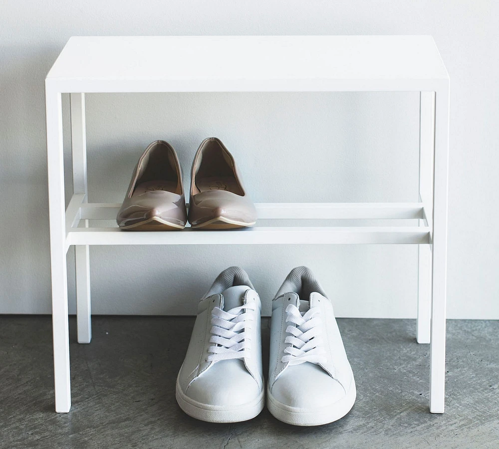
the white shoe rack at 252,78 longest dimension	49 centimetres
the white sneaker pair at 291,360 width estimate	20 centimetres
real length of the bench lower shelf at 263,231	44 centimetres
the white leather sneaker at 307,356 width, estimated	9 centimetres
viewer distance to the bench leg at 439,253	107 centimetres
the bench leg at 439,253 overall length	40 centimetres
